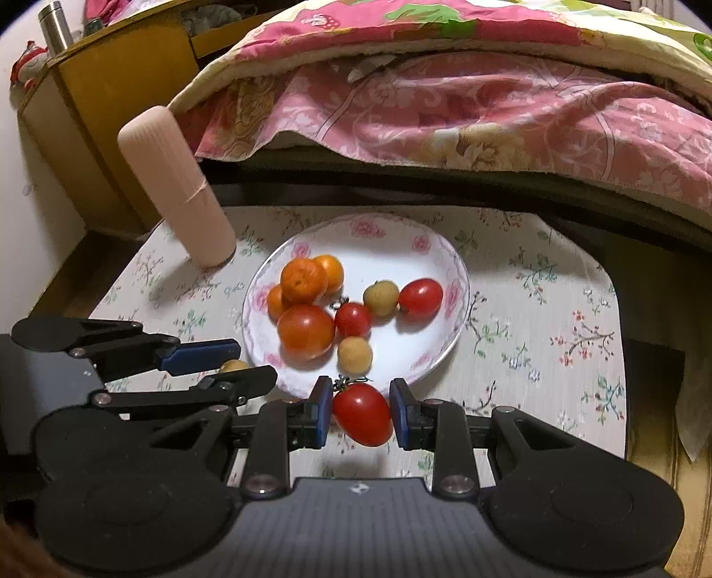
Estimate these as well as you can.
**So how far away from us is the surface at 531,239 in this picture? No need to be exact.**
25 cm

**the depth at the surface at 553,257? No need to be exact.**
25 cm

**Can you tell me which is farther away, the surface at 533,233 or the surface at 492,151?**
the surface at 533,233

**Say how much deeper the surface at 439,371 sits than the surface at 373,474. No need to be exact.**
3 cm

